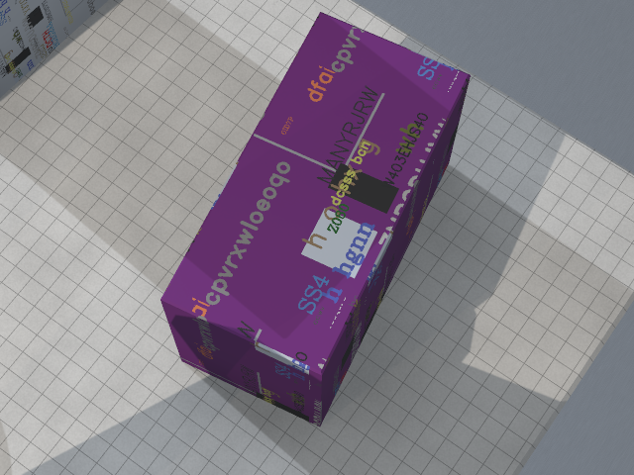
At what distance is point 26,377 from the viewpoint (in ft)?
1.612

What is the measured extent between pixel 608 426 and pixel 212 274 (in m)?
1.070

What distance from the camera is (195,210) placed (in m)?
0.517

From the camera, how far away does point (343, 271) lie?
1.396 ft

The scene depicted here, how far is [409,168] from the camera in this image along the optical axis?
439 millimetres

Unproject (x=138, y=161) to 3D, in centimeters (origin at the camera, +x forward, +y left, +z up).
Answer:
(52.4, 7.4, 3.1)

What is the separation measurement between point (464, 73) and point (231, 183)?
0.092 m

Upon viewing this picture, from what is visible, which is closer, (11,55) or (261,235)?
(261,235)

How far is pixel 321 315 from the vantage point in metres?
0.420

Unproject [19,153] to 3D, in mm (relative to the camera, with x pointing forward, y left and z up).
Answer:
(525, 123, 34)

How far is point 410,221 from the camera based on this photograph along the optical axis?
0.474 meters

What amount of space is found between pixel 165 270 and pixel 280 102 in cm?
9.7

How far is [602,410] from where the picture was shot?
4.658 feet

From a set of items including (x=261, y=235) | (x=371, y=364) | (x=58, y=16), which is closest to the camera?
(x=261, y=235)

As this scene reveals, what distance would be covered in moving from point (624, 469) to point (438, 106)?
1.037m

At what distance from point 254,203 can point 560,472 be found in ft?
3.405

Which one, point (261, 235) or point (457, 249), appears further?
point (457, 249)

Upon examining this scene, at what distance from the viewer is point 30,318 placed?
50.0 centimetres

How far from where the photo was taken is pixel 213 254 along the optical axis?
427 millimetres

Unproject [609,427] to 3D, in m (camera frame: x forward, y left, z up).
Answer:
(1.413, -0.324, -0.211)

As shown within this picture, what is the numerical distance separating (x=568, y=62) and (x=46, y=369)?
119.2 centimetres

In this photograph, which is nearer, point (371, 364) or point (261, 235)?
point (261, 235)

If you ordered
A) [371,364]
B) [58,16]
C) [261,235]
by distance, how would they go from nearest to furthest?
1. [261,235]
2. [371,364]
3. [58,16]
